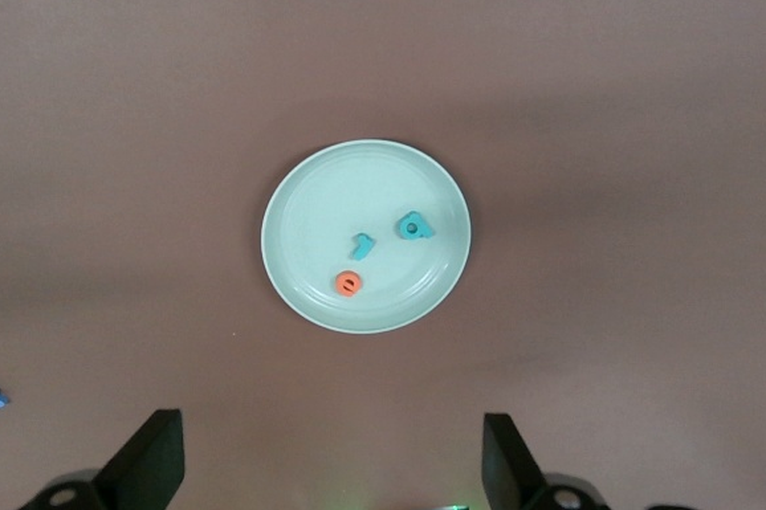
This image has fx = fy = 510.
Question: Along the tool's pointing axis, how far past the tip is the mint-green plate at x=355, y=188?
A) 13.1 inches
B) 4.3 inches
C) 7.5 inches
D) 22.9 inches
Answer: A) 13.1 inches

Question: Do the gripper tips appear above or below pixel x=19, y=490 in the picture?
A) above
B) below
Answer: A) above

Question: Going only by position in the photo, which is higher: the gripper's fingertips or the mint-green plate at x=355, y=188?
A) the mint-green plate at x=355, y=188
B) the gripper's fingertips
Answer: A) the mint-green plate at x=355, y=188

